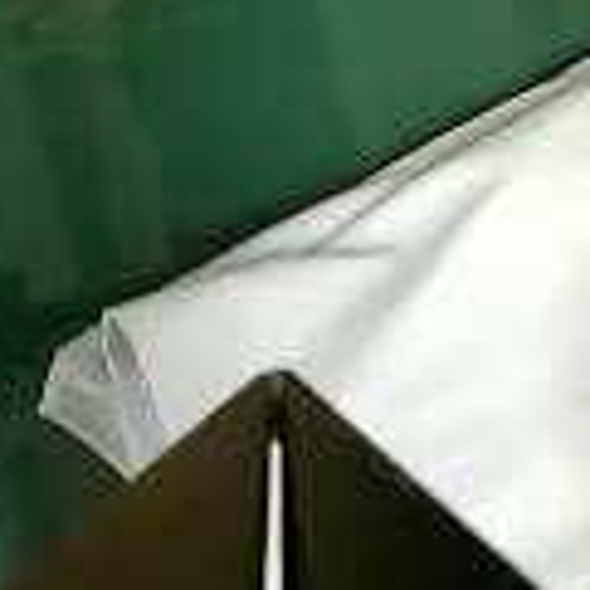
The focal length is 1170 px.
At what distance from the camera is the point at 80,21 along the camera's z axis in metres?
0.39

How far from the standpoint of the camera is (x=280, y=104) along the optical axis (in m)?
0.41

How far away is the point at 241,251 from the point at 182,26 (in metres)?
0.08

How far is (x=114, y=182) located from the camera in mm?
392

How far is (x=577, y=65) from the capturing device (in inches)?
17.71

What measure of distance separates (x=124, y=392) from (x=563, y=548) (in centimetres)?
17.3

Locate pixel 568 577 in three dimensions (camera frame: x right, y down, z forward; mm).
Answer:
(99, 103, 432)

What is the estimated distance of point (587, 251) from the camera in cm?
43.8

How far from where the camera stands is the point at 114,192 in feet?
1.28

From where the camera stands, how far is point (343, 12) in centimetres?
41.9

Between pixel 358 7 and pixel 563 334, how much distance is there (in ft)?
0.46

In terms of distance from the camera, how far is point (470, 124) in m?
0.43

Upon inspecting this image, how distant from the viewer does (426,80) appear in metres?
0.43

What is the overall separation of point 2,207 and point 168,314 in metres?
0.07

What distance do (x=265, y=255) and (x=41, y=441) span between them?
0.10 m

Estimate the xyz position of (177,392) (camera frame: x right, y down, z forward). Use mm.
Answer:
(-38, 31, 380)

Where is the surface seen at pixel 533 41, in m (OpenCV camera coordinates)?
(0.090, -0.096, 0.439)

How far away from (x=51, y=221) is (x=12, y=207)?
1.3 centimetres
